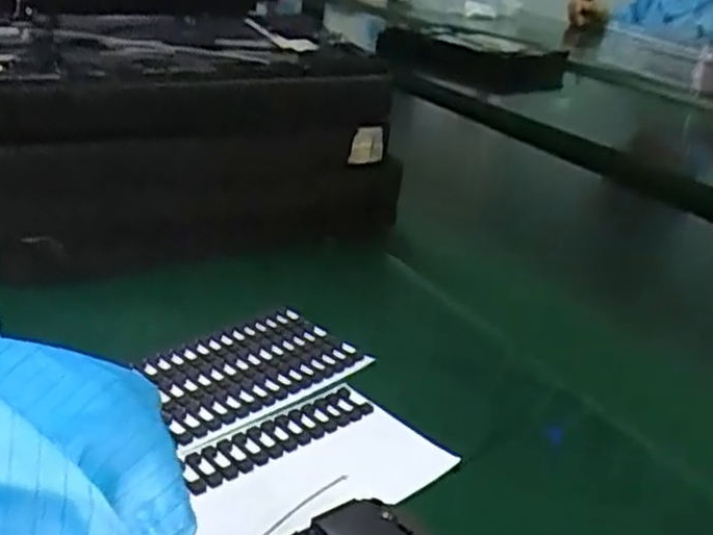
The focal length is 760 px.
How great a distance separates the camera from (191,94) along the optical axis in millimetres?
401

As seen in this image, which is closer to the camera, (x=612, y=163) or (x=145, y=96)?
(x=145, y=96)

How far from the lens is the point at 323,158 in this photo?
1.490 ft

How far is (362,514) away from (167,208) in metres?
0.265

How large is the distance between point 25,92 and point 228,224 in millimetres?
145

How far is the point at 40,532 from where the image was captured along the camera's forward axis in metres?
0.150

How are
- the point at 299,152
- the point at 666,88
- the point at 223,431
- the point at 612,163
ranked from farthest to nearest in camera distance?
the point at 666,88
the point at 612,163
the point at 299,152
the point at 223,431

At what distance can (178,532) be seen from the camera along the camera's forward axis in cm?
19.6

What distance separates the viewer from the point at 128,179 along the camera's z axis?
423 millimetres

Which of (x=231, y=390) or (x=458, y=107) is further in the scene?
(x=458, y=107)

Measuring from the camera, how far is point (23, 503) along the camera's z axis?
149 millimetres

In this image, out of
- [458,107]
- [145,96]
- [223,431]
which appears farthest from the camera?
[458,107]

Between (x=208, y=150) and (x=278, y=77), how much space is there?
5.6 cm

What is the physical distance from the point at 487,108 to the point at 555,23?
1.956 feet

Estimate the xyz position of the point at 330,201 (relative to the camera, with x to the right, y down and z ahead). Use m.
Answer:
(-0.016, -0.041, 0.473)

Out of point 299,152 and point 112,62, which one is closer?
point 112,62

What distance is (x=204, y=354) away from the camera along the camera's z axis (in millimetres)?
350

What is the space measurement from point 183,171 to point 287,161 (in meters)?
0.061

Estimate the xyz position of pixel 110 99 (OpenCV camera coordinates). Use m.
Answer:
(-0.124, -0.085, 0.381)

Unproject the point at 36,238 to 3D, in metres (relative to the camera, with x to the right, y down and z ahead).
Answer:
(-0.170, -0.015, 0.396)

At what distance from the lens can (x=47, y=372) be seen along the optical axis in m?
0.207

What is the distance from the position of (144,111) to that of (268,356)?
0.148 meters

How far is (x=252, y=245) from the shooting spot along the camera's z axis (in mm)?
478
